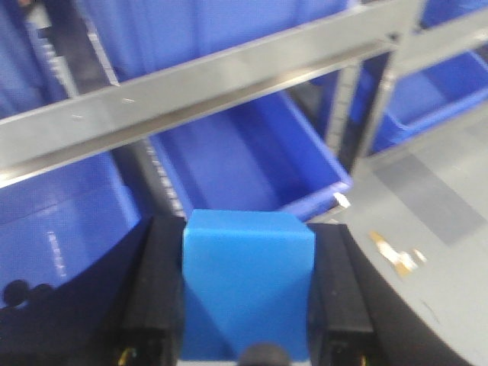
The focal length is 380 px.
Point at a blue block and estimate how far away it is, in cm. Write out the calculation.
Location: (248, 261)
Endpoints: (185, 284), (308, 288)
Apparent size = sqrt((308 - 185)**2 + (288 - 284)**2) = 123 px
Real size ~ 3.0 cm
Distance = focal length * real size / apparent size = 380 * 3.0 / 123 = 9.3 cm
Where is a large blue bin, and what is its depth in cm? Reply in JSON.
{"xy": [63, 216], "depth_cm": 90.1}
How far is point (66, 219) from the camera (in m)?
0.894
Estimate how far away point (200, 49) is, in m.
0.460
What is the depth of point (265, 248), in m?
0.091
